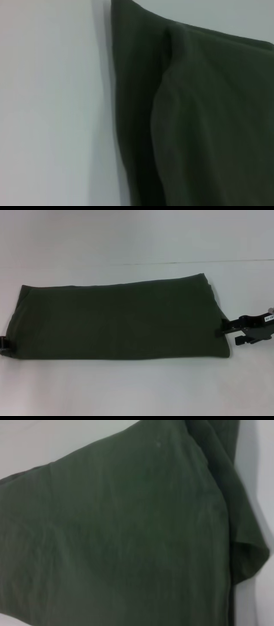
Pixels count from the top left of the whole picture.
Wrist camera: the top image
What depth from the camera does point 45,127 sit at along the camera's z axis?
215 millimetres

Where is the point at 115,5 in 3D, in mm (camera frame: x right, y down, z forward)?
(-14, -65, 277)

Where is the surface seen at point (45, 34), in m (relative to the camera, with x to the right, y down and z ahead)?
(-0.055, -0.041, 0.247)

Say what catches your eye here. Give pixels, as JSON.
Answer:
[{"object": "shirt", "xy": [248, 161]}]

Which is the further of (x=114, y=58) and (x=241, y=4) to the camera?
(x=241, y=4)

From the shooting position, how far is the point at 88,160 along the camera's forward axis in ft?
0.707

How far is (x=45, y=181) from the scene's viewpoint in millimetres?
199

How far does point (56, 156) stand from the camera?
208 millimetres

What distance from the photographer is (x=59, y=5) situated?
26.4cm

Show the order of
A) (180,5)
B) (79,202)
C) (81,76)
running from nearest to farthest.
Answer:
(79,202)
(81,76)
(180,5)

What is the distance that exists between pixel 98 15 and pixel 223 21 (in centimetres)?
11.3

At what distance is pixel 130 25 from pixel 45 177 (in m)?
0.120

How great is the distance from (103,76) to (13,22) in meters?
0.061

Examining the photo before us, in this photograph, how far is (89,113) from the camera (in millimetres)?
231

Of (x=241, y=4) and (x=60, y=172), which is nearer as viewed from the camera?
(x=60, y=172)

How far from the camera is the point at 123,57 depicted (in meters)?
0.258

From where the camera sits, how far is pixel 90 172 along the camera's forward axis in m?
0.212
